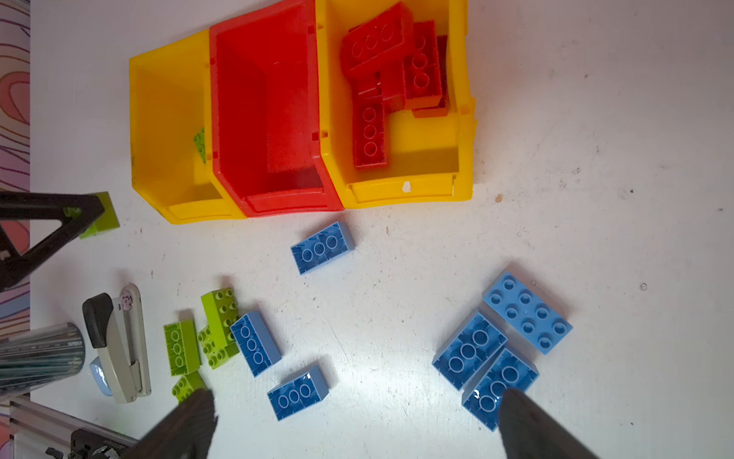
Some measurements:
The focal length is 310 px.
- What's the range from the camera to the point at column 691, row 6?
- Roughly 25.1 cm from the viewpoint.
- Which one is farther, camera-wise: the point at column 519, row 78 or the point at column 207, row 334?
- The point at column 207, row 334 is more distant.
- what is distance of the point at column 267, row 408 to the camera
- Roughly 37.2 cm.
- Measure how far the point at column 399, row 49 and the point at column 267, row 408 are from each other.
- roughly 39.2 cm
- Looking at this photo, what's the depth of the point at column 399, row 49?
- Close to 25.0 cm.
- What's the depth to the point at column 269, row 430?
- It's 37.1 cm away.
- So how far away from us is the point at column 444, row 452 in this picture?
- Roughly 30.6 cm.
